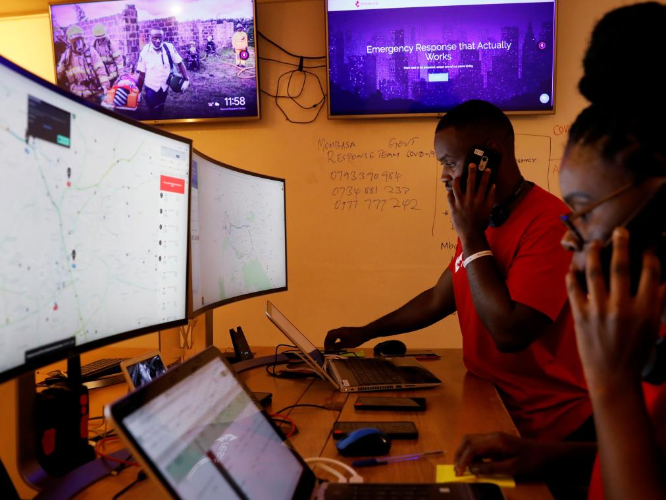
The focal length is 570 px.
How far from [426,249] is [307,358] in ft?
5.51

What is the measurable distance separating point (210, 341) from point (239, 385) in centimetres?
85

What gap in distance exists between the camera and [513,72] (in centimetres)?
278

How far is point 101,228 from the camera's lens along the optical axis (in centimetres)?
86

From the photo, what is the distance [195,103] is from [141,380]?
2160 mm

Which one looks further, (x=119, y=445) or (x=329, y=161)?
(x=329, y=161)

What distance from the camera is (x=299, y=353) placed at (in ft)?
5.14

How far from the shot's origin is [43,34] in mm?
3127

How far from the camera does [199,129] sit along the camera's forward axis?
3053 mm

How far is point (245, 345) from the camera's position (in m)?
1.74

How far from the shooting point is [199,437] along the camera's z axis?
599 millimetres

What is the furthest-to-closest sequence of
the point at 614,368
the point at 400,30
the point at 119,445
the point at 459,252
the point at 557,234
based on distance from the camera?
1. the point at 400,30
2. the point at 459,252
3. the point at 557,234
4. the point at 119,445
5. the point at 614,368

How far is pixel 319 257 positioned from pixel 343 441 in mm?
2070

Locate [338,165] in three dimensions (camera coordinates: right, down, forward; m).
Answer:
(0.03, -0.43, 2.96)

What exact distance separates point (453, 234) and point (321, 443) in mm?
2061

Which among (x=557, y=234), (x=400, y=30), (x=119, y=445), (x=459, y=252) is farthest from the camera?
(x=400, y=30)

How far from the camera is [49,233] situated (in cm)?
73

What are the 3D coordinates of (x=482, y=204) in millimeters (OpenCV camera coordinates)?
(392, -118, 1513)

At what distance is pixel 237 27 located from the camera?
2859 millimetres

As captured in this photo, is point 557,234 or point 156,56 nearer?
point 557,234

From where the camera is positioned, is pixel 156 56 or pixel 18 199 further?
pixel 156 56

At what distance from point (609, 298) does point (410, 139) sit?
2321mm

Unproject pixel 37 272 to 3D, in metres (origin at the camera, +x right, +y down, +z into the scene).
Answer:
(-0.37, 0.03, 0.71)
